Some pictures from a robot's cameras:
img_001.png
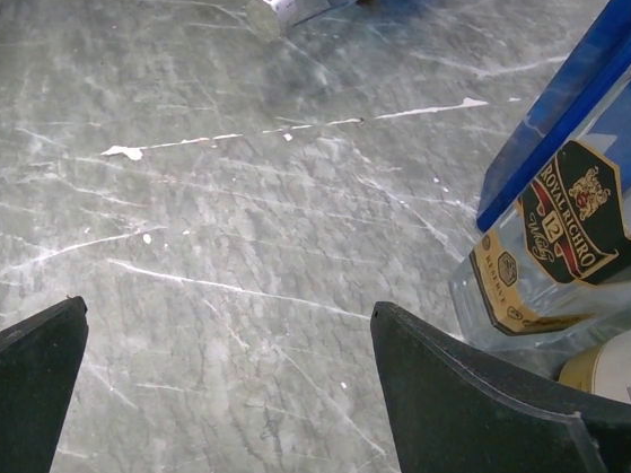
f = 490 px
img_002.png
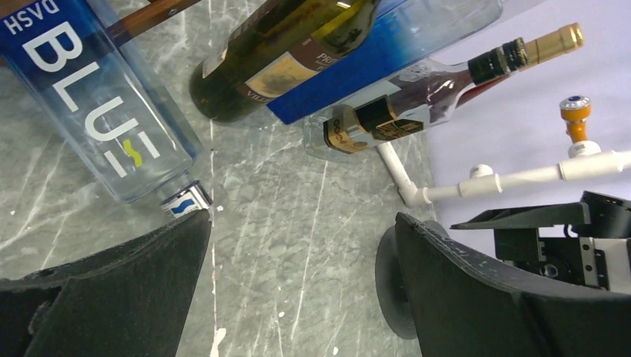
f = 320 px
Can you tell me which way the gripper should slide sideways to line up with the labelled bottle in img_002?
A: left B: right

A: left

